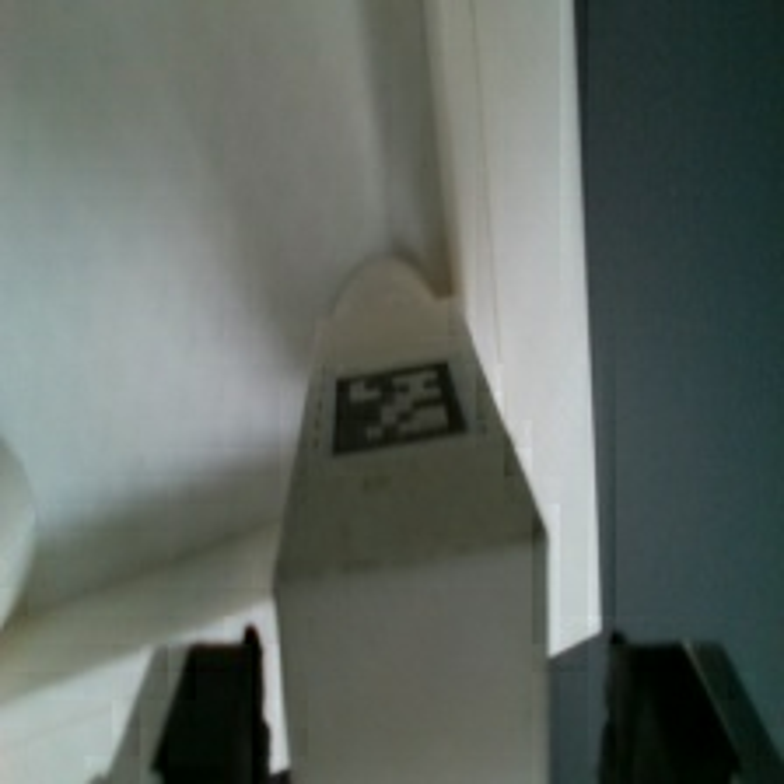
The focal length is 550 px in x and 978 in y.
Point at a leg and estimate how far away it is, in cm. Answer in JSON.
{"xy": [407, 526], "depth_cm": 7.0}
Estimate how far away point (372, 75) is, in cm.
13.7
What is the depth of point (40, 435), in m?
0.146
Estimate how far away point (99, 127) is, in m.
0.134
